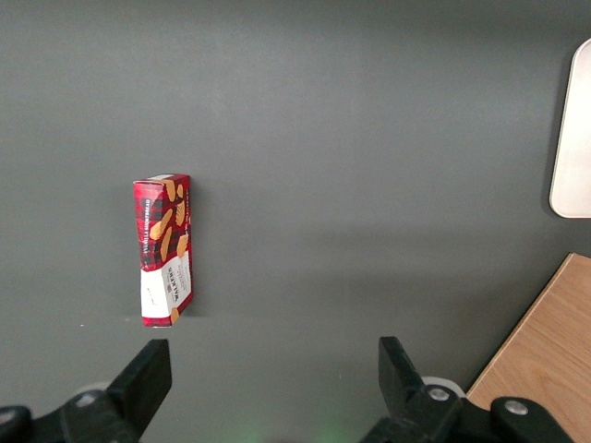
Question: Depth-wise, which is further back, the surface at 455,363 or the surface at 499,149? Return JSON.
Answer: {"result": "surface at 455,363"}

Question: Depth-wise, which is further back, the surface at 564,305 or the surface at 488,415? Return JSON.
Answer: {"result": "surface at 564,305"}

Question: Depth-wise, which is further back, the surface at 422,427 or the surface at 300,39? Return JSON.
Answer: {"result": "surface at 300,39"}

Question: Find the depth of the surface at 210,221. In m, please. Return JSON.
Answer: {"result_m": 0.547}

